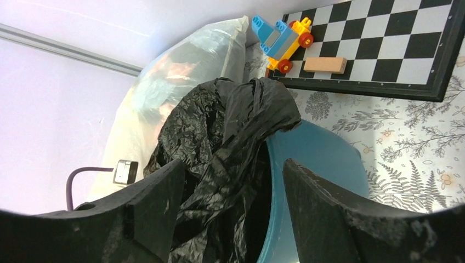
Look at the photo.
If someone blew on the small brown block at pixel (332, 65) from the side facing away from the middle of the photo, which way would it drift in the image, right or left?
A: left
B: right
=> A
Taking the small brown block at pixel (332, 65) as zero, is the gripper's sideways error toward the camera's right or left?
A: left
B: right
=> A
